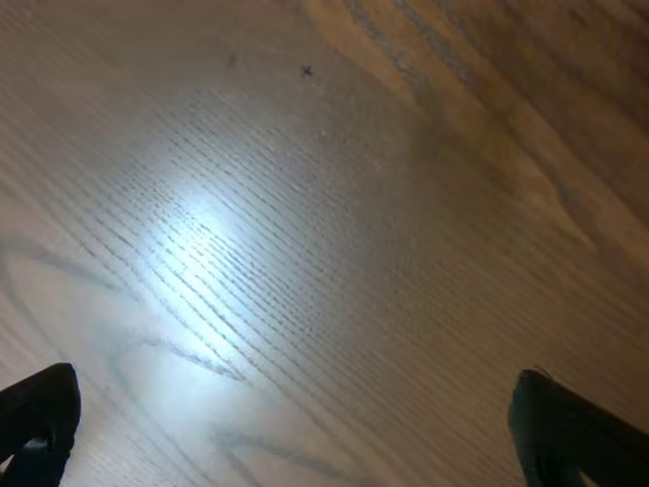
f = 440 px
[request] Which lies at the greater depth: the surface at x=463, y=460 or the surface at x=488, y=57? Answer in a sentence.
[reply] I'd go with the surface at x=463, y=460.
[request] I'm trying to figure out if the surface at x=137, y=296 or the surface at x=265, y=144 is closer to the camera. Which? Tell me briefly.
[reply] Going with the surface at x=265, y=144.
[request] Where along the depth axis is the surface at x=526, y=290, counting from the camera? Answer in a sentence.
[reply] It's about 22.6 centimeters away.
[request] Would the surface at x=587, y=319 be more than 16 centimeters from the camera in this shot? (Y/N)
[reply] Y.
